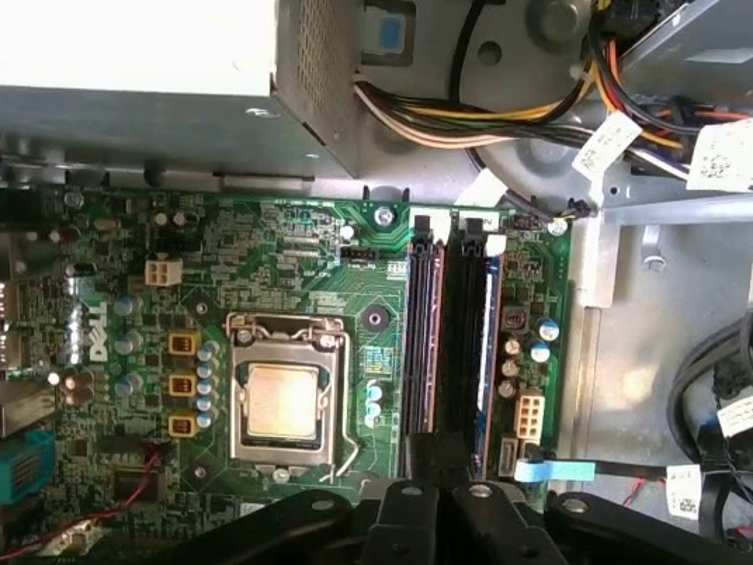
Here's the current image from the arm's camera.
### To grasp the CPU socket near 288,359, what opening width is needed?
About 1.9 inches, judging by the image.

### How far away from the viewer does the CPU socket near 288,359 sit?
The camera is 9.3 inches from the CPU socket near 288,359.

